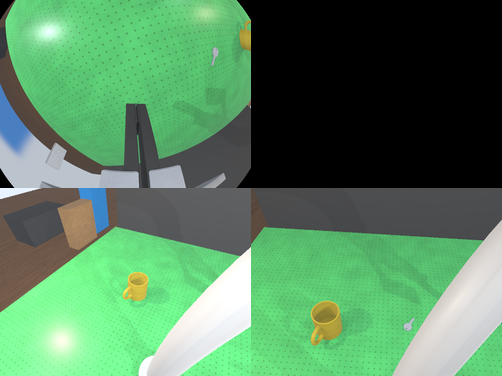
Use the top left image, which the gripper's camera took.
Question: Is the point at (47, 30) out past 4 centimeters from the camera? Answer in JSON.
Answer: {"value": true}

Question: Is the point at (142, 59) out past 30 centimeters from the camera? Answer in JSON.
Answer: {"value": false}

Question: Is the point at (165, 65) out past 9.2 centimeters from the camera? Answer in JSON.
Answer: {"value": true}

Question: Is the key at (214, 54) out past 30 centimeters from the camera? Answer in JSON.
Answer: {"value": false}

